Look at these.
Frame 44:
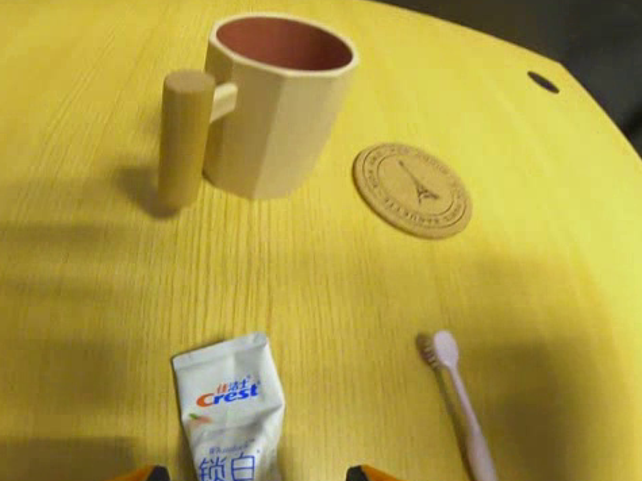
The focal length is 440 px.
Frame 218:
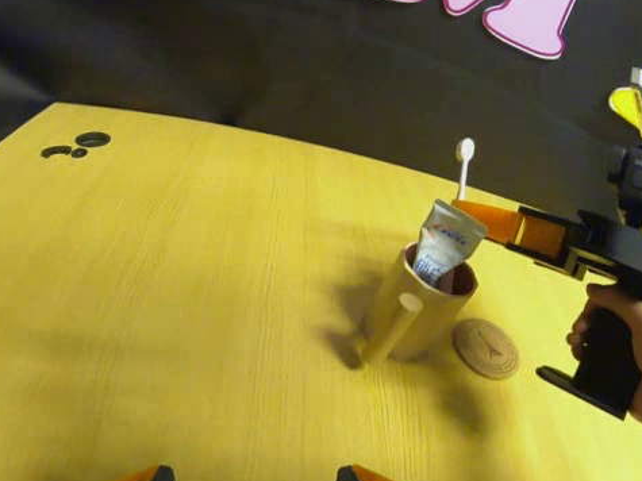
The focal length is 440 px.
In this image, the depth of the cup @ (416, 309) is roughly 13.2 inches.
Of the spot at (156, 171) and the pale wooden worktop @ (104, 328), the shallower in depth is the pale wooden worktop @ (104, 328).
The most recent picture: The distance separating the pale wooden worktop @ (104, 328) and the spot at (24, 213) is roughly 8.2 inches.
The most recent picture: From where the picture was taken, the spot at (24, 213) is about 16.1 inches away.
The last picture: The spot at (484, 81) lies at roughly 23.8 inches from the camera.
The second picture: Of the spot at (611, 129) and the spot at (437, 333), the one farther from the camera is the spot at (611, 129).
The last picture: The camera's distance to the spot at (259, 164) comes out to 24.9 inches.
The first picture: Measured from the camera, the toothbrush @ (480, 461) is 7.3 inches away.
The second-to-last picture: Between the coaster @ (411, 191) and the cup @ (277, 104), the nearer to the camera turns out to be the cup.
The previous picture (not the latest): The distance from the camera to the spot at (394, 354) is 8.5 inches.
